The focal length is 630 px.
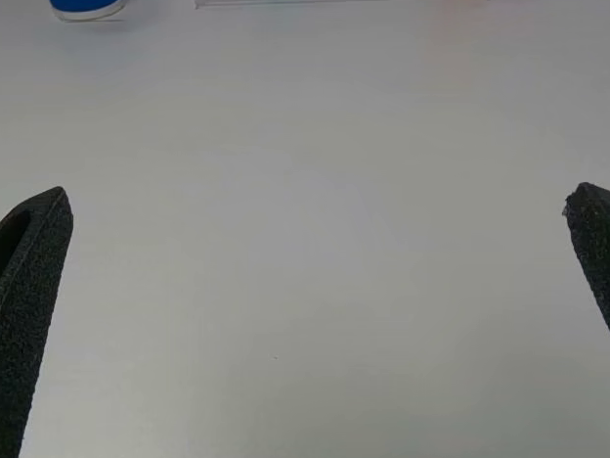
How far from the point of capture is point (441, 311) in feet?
0.879

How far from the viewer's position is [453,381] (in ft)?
0.796

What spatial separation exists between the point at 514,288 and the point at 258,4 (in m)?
0.332

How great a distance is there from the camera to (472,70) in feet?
1.364

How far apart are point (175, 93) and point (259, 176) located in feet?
0.353

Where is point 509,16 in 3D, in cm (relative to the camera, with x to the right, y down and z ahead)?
(15.2, -15.9, 47.5)

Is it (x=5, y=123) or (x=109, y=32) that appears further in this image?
(x=109, y=32)

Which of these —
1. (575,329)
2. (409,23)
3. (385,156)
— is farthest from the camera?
(409,23)

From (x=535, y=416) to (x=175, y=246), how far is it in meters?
0.171

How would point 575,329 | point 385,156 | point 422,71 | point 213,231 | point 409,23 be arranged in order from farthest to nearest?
point 409,23 > point 422,71 > point 385,156 > point 213,231 > point 575,329

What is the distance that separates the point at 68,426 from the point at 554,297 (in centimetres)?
20.3

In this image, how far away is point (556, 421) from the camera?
230 mm

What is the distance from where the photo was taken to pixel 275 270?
11.30 inches

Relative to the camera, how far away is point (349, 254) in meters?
0.294

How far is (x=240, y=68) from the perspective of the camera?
424 millimetres

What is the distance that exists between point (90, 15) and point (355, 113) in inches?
9.47

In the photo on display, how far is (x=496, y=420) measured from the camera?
23.0 centimetres

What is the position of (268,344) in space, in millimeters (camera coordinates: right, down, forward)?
(-15, 47, 256)

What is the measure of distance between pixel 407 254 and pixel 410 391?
0.240 feet

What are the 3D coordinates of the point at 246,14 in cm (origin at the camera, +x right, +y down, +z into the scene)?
(-4.6, -16.9, 49.2)

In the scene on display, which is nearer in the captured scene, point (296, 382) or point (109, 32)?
point (296, 382)

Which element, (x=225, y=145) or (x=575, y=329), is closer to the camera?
(x=575, y=329)

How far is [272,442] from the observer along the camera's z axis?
22.5 cm
